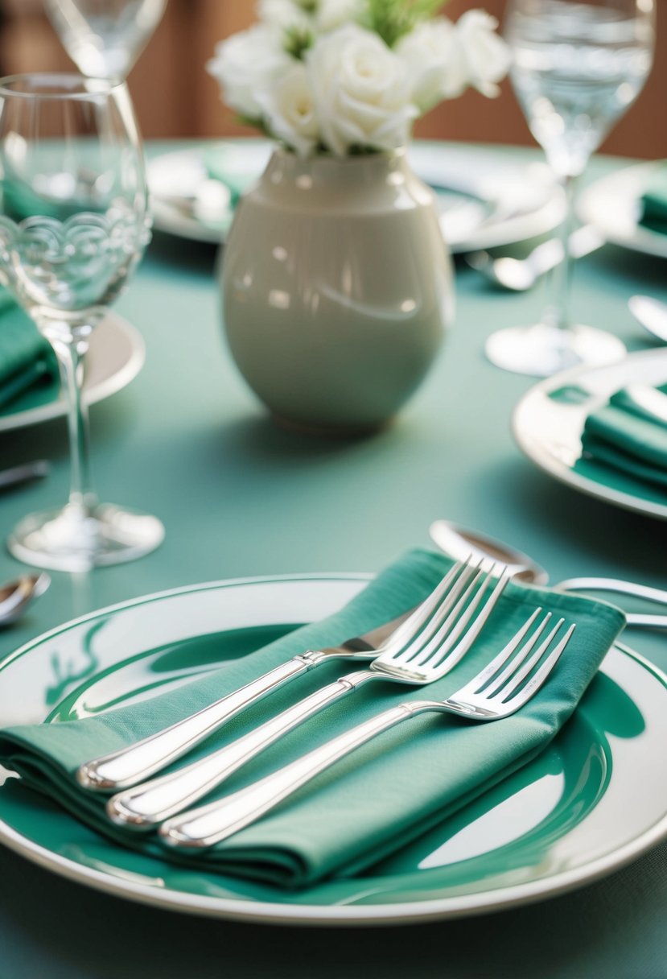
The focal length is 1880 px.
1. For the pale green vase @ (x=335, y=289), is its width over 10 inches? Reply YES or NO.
NO
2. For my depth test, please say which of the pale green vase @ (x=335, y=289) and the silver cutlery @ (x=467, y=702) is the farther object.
the pale green vase
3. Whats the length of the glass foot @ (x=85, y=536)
2.9 inches
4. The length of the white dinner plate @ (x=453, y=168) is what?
11.7 inches
